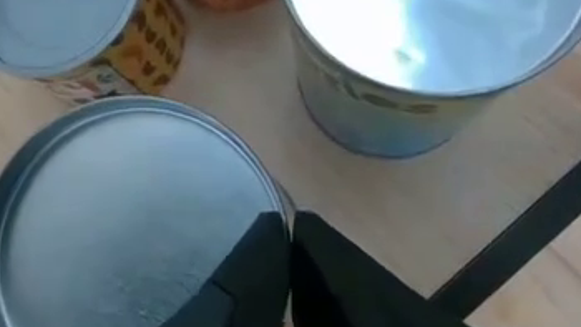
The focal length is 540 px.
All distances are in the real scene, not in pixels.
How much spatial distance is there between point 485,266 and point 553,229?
0.04 meters

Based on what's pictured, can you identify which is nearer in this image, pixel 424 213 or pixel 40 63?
pixel 40 63

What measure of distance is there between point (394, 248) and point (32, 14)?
0.24 m

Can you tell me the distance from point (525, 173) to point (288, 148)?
14.4cm

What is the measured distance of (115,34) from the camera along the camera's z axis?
8.57 inches

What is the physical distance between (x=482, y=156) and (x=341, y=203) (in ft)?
0.30

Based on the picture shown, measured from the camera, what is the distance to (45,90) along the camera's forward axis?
370 millimetres

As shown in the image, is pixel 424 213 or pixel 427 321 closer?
pixel 427 321

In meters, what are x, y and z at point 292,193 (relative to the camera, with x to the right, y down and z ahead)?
(0.001, 0.019, 0.350)

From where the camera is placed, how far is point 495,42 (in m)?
0.16

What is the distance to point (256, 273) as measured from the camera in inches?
3.02

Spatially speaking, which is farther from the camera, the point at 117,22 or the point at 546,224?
the point at 546,224

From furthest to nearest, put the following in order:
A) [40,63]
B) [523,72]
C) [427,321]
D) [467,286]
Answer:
1. [467,286]
2. [40,63]
3. [523,72]
4. [427,321]

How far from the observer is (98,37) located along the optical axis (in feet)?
0.71

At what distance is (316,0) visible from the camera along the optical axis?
0.544ft

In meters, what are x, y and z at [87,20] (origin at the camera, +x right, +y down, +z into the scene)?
(-0.086, -0.060, 0.219)

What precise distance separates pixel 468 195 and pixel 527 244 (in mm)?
43

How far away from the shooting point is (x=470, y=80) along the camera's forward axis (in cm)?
16.2

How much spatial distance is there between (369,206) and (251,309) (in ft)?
0.93

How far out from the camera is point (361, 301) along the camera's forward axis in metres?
0.07

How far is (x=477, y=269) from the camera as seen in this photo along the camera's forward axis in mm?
336

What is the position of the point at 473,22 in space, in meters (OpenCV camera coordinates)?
(0.053, -0.041, 0.162)

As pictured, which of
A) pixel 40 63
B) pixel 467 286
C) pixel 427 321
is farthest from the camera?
pixel 467 286
